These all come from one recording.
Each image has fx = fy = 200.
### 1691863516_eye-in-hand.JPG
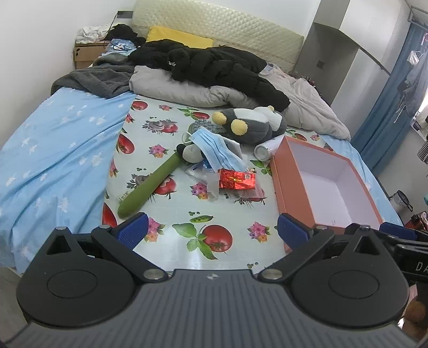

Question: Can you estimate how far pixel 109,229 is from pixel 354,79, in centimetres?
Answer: approx. 249.9 cm

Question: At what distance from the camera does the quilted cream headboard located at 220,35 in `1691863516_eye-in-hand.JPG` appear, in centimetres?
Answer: approx. 173.0 cm

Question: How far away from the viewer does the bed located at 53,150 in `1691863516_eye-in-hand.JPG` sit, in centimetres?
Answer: approx. 44.8 cm

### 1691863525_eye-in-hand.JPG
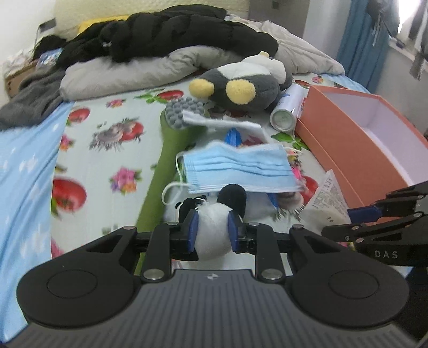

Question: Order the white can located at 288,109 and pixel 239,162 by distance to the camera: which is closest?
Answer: pixel 239,162

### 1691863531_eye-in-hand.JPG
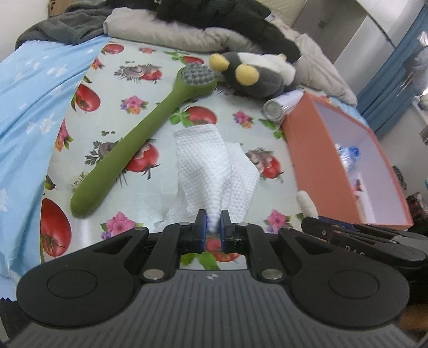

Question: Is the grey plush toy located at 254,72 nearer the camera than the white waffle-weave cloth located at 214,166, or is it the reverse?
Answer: the white waffle-weave cloth

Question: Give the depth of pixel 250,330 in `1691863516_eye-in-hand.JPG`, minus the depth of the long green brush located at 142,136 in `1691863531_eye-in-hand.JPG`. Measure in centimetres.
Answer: -27.9 cm

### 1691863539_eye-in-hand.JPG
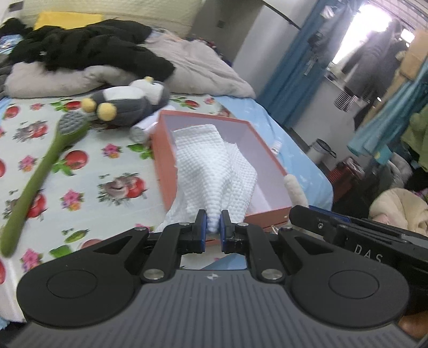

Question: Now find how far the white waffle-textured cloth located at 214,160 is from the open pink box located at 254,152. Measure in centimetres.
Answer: approx. 48.4 cm

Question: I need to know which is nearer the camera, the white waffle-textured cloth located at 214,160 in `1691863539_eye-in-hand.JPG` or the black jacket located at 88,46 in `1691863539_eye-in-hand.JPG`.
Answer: the white waffle-textured cloth

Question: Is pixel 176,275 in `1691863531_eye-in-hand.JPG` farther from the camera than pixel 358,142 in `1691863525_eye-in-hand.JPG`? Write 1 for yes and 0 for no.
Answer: 0

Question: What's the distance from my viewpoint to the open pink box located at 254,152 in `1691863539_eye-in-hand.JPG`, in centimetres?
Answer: approx. 64.2 cm

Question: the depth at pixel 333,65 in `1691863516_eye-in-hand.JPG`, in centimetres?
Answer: approx. 182.7 cm

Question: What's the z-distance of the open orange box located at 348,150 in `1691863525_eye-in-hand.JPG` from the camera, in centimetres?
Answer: approx. 28.8 cm

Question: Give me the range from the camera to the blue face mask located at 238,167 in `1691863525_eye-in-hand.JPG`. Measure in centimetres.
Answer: approx. 26.5 cm

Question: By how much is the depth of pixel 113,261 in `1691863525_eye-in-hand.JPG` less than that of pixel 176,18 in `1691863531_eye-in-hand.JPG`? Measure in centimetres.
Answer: 50.8 cm

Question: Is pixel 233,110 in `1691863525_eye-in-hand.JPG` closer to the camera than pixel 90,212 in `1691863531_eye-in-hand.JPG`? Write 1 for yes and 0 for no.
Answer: 0

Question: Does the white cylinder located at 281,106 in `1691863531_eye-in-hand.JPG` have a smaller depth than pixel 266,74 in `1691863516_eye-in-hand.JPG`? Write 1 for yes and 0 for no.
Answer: 1

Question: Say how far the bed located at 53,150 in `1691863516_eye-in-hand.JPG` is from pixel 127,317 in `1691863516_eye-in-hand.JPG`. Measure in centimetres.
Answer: approx. 61.3 cm

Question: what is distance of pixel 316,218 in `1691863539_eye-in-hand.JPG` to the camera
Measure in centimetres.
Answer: approx. 13.4 cm

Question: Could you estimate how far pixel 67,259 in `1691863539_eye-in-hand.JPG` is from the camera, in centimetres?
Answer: approx. 5.6 cm

